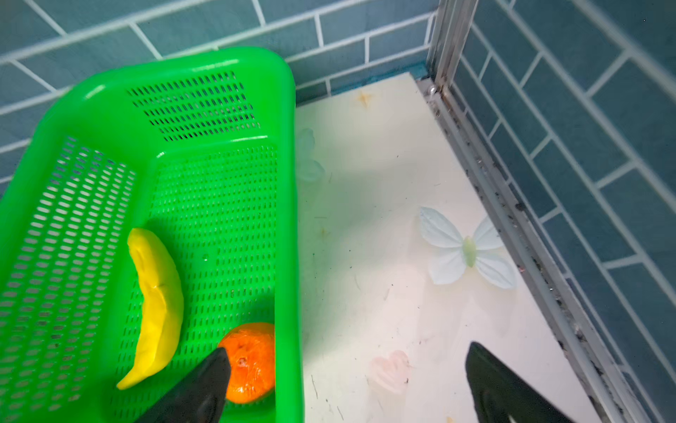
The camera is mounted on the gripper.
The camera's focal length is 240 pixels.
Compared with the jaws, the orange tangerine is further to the left in the image.
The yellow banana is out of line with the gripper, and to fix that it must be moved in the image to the right.
